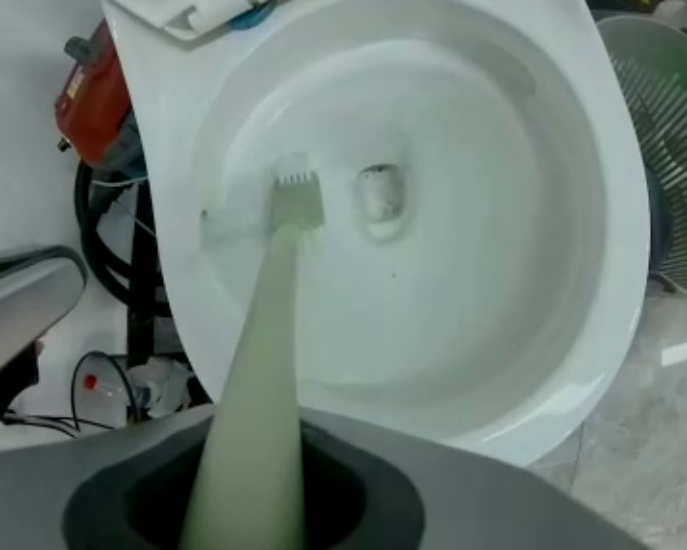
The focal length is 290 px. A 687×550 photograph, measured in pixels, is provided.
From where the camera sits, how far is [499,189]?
267 millimetres

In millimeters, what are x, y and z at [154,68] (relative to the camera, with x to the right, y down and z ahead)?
(-187, -227, 225)

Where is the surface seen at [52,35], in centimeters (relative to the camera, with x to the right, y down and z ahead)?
(-68.6, -63.9, 36.2)

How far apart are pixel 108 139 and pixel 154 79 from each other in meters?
0.23

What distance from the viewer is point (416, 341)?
267 mm

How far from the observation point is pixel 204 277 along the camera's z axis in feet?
0.75

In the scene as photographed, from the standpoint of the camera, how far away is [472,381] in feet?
0.67

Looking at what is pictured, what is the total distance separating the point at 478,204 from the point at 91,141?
22.47 inches

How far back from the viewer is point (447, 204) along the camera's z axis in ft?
1.08

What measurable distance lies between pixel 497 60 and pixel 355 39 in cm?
13.7

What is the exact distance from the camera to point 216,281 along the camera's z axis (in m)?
0.26

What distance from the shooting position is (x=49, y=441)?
366mm

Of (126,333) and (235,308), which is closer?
(235,308)

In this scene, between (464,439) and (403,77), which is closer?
(464,439)

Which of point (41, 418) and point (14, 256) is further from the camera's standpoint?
point (41, 418)

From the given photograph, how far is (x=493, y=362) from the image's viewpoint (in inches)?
8.15

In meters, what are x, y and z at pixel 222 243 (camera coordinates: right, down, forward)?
(-0.123, -0.033, 0.278)

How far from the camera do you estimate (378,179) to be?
45.4 cm

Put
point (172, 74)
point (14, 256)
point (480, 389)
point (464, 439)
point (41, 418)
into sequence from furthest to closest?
1. point (41, 418)
2. point (172, 74)
3. point (480, 389)
4. point (464, 439)
5. point (14, 256)

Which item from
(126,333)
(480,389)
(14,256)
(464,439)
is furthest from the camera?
(126,333)

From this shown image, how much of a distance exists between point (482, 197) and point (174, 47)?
0.36 meters

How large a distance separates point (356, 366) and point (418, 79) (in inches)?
11.50

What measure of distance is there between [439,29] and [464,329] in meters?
0.27
